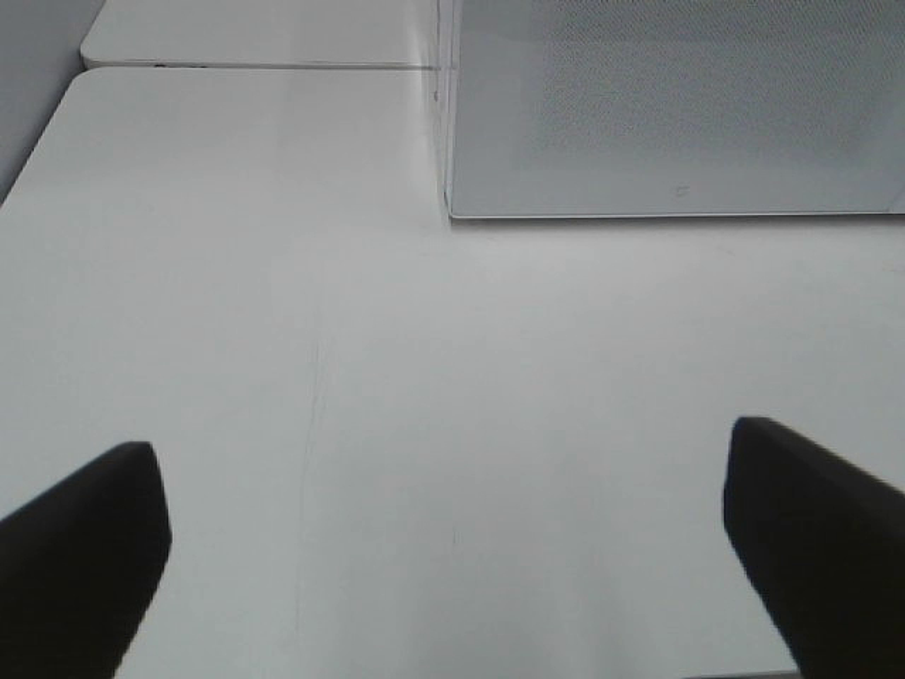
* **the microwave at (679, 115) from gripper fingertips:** 431 millimetres
